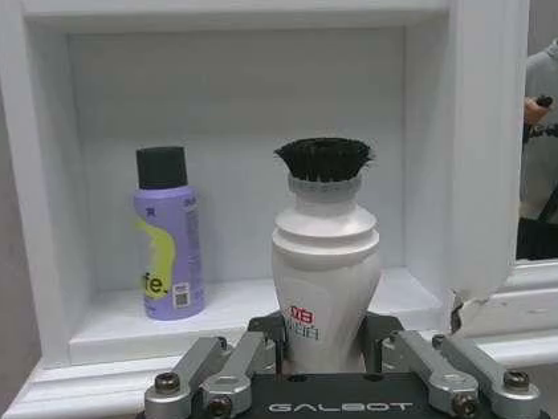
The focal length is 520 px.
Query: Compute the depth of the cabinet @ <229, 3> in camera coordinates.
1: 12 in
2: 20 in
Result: 1: 12 in
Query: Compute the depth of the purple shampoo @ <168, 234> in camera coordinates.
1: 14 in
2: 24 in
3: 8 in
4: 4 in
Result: 1: 14 in
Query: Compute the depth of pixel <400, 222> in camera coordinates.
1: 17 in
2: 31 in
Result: 1: 17 in
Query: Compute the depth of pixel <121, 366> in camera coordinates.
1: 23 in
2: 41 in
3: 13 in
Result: 3: 13 in
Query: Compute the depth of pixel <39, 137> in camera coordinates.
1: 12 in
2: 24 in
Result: 1: 12 in
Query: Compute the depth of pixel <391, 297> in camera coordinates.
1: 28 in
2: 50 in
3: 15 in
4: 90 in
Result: 3: 15 in
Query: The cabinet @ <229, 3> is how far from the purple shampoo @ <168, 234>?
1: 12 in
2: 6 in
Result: 2: 6 in
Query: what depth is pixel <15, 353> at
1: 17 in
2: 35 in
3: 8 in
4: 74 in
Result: 1: 17 in
